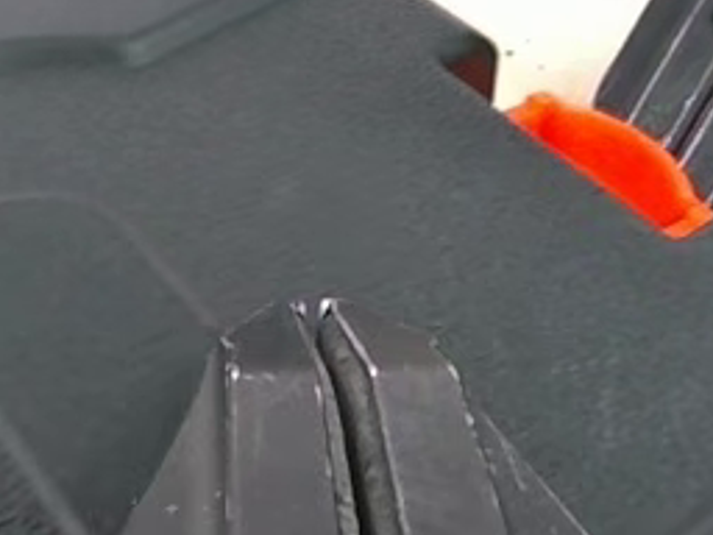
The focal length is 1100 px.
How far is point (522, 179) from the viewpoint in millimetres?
131

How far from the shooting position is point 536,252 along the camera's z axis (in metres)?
0.123

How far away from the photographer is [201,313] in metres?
0.111

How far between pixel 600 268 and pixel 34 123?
0.067 metres

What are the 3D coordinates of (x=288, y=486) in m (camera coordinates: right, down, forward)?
(-0.004, 0.013, 0.066)

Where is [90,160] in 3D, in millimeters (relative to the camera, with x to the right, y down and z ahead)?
(-31, -13, 126)

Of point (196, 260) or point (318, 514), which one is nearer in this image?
point (318, 514)

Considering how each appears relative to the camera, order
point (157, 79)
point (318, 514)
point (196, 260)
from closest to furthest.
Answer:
1. point (318, 514)
2. point (196, 260)
3. point (157, 79)

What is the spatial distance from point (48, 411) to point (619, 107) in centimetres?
9.6

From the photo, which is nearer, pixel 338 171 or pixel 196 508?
pixel 196 508

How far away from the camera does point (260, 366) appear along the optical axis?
0.264ft

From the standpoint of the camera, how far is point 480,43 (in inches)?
5.89

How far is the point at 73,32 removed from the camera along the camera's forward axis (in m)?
0.138

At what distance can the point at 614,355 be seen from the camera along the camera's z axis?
115 millimetres

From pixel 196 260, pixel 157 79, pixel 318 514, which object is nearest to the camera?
pixel 318 514

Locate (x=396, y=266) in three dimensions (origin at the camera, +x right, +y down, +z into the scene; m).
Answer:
(0.004, 0.000, 0.119)

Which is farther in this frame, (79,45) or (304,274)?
(79,45)

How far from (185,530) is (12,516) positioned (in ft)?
0.112

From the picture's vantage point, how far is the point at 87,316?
0.110m

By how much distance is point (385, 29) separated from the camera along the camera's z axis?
14.9 cm

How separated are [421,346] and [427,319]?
0.088 feet
